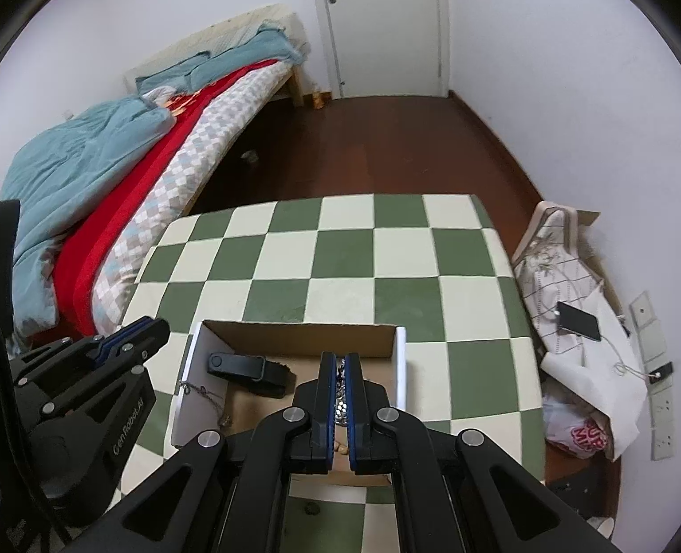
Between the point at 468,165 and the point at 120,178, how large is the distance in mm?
1415

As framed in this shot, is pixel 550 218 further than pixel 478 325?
Yes

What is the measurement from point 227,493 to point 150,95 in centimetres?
212.1

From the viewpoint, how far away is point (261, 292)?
0.325m

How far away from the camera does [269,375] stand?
0.225m

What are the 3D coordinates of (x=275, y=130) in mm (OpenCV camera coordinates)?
(-439, -1008, 1647)

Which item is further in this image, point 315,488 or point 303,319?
point 303,319

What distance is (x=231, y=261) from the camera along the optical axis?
0.362 m

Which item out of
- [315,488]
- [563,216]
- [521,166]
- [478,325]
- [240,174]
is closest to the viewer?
[315,488]

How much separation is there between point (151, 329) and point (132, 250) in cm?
40.7

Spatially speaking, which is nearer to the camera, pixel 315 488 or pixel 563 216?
pixel 315 488

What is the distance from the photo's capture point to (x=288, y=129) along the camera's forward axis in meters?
1.625

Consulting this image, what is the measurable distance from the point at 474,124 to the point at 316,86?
4.042 ft

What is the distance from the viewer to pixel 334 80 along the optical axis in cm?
174.9

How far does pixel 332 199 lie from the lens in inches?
16.10

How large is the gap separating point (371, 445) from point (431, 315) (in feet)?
0.758

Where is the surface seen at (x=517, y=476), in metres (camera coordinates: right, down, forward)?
(0.043, 0.048, 0.043)

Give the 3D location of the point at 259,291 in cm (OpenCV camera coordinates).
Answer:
(-9.9, 1.8, 32.6)

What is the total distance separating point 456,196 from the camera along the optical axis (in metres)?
0.384

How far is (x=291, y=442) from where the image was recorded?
0.067 m

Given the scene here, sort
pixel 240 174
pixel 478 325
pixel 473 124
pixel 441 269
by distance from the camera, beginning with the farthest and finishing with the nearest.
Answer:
pixel 473 124 → pixel 240 174 → pixel 441 269 → pixel 478 325

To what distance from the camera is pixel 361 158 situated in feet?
4.189

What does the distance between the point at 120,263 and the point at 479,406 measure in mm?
599
